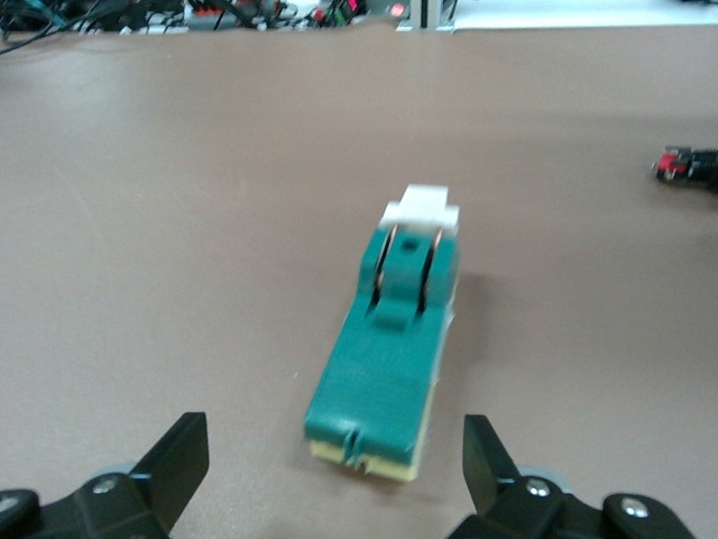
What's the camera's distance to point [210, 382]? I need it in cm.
21 cm.
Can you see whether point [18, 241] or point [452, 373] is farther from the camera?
Point [18, 241].
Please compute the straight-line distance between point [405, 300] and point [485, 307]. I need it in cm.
6 cm.
